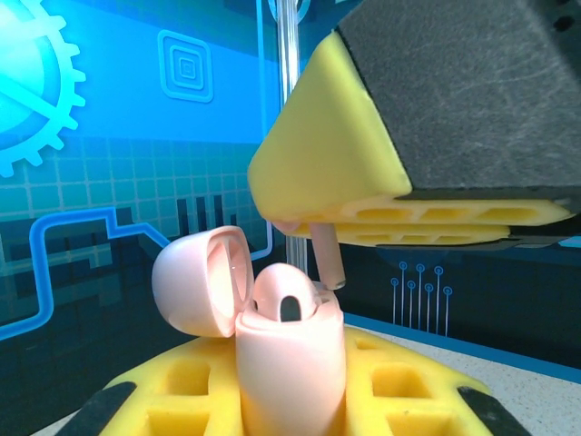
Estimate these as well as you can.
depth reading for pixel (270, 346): 2.2 inches.
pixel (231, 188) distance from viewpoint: 29.4 inches.
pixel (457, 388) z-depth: 2.4 inches.
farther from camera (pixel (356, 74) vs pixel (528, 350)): Pixel (528, 350).
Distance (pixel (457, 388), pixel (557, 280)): 26.6 inches.
